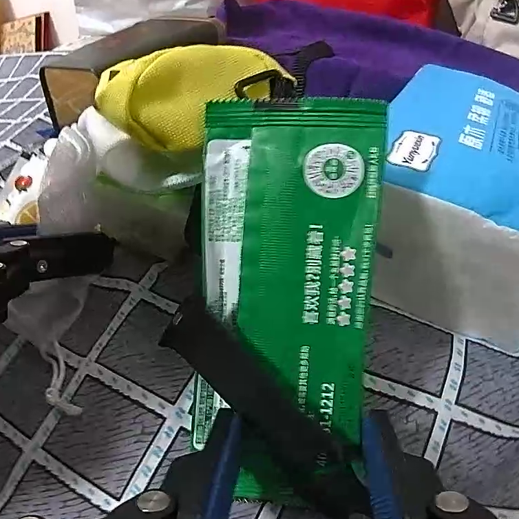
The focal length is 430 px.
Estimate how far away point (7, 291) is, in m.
0.111
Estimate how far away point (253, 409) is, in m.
0.111
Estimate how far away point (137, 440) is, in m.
0.133
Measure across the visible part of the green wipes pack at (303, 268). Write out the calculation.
Actual size ≈ 4.4 cm
Endpoints: (203, 262), (371, 273)
Size in the image = √((371 − 203)² + (273 − 262)²) = 168 px
